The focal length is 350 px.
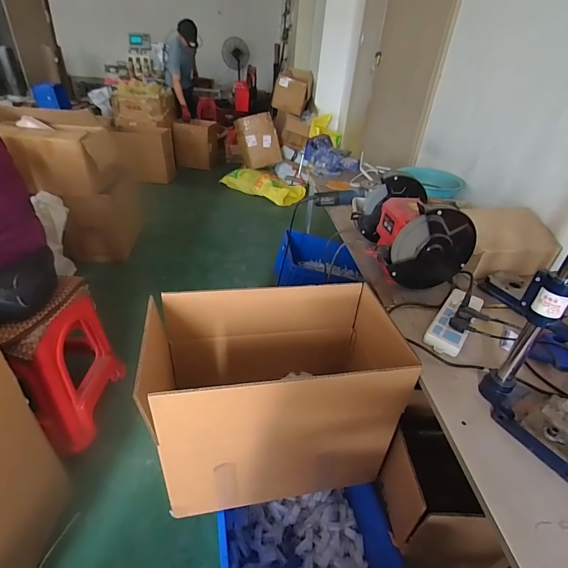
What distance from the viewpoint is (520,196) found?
3.934ft

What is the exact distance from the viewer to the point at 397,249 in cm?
88.5

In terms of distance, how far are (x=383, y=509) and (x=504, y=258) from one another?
78.6 centimetres

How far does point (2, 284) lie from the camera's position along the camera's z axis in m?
0.921

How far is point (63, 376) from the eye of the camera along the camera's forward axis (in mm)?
1138

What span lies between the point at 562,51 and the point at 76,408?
2.035 m

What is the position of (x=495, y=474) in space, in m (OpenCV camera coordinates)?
(0.345, 0.311, 0.565)

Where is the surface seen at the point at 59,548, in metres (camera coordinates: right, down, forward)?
(-0.655, 0.771, 1.007)

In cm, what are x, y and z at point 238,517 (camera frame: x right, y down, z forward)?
(-13.8, 70.5, 104.3)

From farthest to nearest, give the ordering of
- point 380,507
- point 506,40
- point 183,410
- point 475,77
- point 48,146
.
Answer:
point 48,146 > point 475,77 > point 506,40 > point 380,507 > point 183,410

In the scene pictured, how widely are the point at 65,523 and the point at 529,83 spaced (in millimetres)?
2141

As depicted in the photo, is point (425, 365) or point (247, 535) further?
point (247, 535)

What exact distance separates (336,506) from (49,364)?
1.006 meters

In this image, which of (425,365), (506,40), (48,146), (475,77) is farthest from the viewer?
(48,146)

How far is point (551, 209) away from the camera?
106.2cm

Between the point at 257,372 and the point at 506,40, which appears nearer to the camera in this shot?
the point at 257,372

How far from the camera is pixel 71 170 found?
204.5 cm

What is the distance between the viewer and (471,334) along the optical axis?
0.825 m

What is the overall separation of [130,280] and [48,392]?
1.393m

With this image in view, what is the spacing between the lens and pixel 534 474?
1.871 feet

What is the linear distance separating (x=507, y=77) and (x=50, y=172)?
2.339m

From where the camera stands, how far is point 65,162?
2013mm

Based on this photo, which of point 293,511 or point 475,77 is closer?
point 293,511
